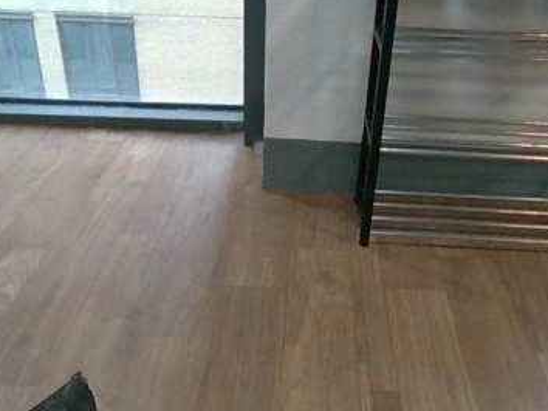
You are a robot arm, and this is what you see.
relative depth the shoe rack located at <519, 47> wrt the surface at <482, 305> (inches) = 7.5
the surface at <469, 227> behind the surface at <169, 346> (depth) (inches) = 13.8
measured distance the shoe rack located at <519, 47> to the surface at <45, 261> (inches) = 36.4
camera range to the surface at <398, 263> (inches) = 42.0
distance the surface at <398, 263> to the surface at <469, 227> (inches) = 8.8
camera range to the surface at <45, 261> (inches) = 41.3
relative depth the surface at <198, 5> wrt the surface at <332, 370> (inches) = 34.6
